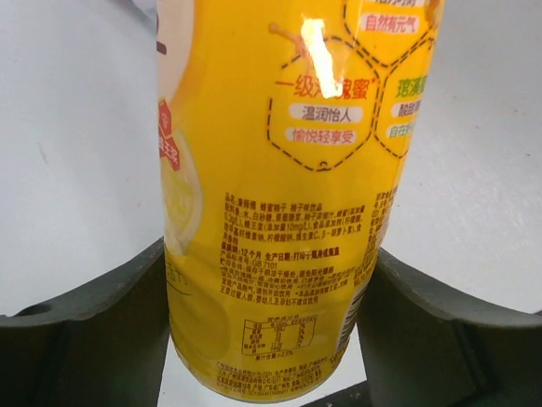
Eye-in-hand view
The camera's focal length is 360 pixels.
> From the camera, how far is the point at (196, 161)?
7.5 centimeters
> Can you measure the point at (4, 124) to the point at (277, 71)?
43.6 centimeters
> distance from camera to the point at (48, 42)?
37.4 centimeters
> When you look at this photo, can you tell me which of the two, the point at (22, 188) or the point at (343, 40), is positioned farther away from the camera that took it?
the point at (22, 188)
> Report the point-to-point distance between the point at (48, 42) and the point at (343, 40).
42.1 centimeters
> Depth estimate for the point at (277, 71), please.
6.3 centimeters
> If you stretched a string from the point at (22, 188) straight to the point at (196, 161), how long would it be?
38.7 centimeters
